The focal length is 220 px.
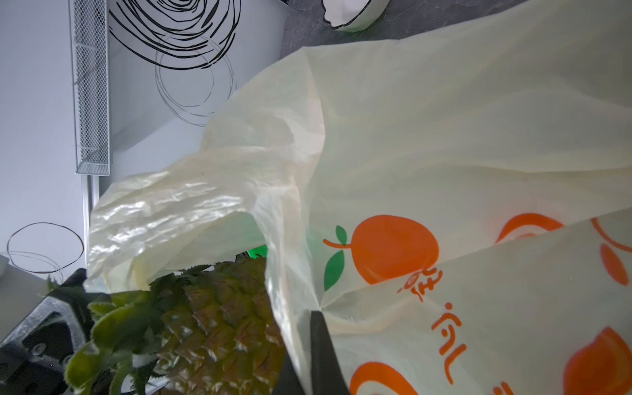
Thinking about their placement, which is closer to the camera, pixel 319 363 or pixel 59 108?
pixel 319 363

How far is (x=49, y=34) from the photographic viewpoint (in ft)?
1.342

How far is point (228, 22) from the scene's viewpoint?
567 mm

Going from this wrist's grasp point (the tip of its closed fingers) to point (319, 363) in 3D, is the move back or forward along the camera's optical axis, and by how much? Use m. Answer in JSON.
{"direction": "back", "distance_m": 0.030}

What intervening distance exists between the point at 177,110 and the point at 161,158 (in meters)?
0.125

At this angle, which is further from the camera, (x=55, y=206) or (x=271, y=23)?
(x=271, y=23)

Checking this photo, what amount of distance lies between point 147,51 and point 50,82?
0.601 ft

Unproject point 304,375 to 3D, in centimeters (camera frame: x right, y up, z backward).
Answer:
(-0.1, -4.7, -6.2)

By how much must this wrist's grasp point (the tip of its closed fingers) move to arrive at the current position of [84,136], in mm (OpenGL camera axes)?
(-456, 164, -349)

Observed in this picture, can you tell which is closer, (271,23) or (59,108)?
(59,108)

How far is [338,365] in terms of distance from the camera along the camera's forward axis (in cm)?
6.5

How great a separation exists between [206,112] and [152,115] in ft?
0.413

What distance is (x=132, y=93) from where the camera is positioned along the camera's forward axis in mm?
509

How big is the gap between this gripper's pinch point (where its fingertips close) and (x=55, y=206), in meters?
0.695

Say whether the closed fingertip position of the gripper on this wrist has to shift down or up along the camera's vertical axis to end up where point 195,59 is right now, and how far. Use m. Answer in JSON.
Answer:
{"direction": "up", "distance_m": 0.374}

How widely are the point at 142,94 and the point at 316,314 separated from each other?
0.645 m

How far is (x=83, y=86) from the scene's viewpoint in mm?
427

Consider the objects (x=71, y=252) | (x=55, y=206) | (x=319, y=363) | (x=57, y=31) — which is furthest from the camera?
(x=71, y=252)

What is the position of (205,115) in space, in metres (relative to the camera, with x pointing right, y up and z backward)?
(-0.287, 0.209, -0.607)

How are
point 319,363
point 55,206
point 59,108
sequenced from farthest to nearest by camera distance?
point 55,206, point 59,108, point 319,363

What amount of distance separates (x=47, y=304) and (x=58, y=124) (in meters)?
0.516

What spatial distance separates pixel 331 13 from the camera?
391 mm

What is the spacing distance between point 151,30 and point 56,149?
0.312 metres

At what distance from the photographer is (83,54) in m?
0.419

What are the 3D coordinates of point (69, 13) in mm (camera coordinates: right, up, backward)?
(-451, 320, -412)

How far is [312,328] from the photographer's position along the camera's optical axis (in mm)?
80

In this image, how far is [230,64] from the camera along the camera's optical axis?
0.602m
